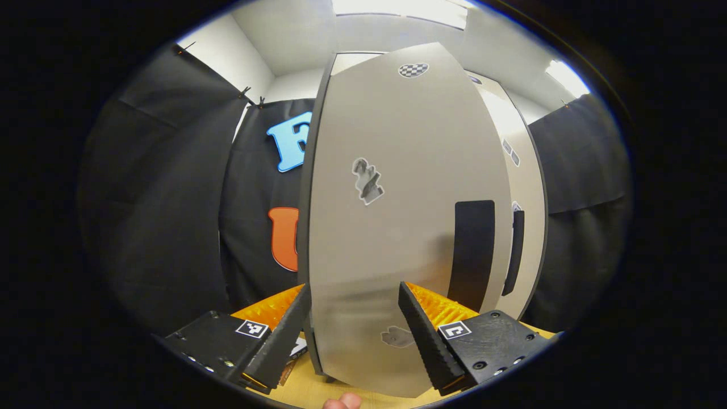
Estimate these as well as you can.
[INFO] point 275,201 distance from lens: 73.0 cm
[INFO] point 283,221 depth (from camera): 69.7 cm
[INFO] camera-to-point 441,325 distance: 7.7 cm
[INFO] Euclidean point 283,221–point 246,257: 26.0 cm
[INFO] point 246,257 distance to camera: 65.4 cm
